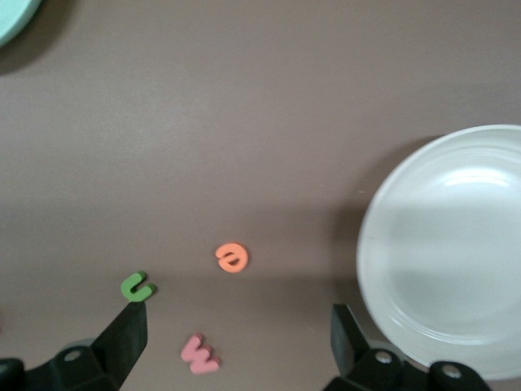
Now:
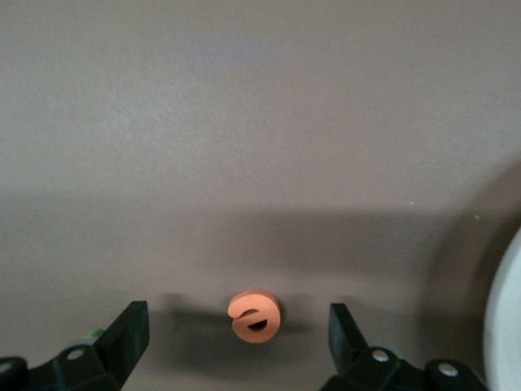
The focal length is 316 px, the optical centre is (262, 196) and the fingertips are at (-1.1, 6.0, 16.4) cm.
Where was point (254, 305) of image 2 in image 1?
[231, 250]
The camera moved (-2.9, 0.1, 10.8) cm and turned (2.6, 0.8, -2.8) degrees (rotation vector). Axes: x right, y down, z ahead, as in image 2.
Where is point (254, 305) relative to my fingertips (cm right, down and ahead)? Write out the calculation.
Match in image 1: (231, 250)
Lens distortion: small
With the camera's turn undone = (231, 250) rotated by (-2.6, -0.8, 2.8) degrees = (223, 263)
Parallax in y = 263 - 305 = -42 px
Pixels from centre = 263 - 196 = 67 px
Depth = (focal length × move down - pixels from centre × move ahead) / parallax = (316 × 0.1 - 67 × 10.8) / (-42) = (31.6 - 723.6) / (-42) = -692 / (-42) = 16.5 cm
Right of the camera = (x - centre x) × depth / focal length = (254 - 262) × 16.5 / 316 = -0.4 cm
Down from the camera = (y - centre y) × depth / focal length = (305 - 196) × 16.5 / 316 = 5.7 cm
From the fingertips = (right, down, depth) - fingertips = (-0.4, 5.7, 16.5) - (-1.1, 6.0, 16.4) = (0.7, -0.3, 0.1) cm
Between the fingers? yes
